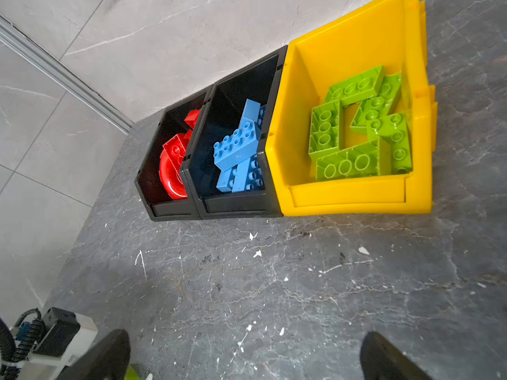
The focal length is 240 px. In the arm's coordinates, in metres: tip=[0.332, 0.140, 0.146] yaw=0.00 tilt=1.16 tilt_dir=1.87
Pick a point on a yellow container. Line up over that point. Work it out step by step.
Yellow container: at (344, 193)
Spot straight below the gripper: (339, 359)
Gap right in the picture: about 0.041 m
Gap up in the picture: about 0.109 m
Picture right, in the arm's axes = (cos(yaw), sin(yaw)) = (cos(0.00), sin(0.00)) = (1.000, 0.000)
Picture up, in the arm's axes = (-sin(yaw), cos(yaw)) = (0.000, 1.000)
Move = gap right * picture right + gap up * picture up = 0.041 * (1.000, 0.000) + 0.109 * (0.000, 1.000) = (0.041, 0.109) m
Goal = tip + move = (0.332, 0.140) + (0.041, 0.109) = (0.373, 0.249) m
Length of the move = sqrt(0.041^2 + 0.109^2) = 0.116 m
Lined up already (within 0.02 m)? 0.116 >= 0.02, so no
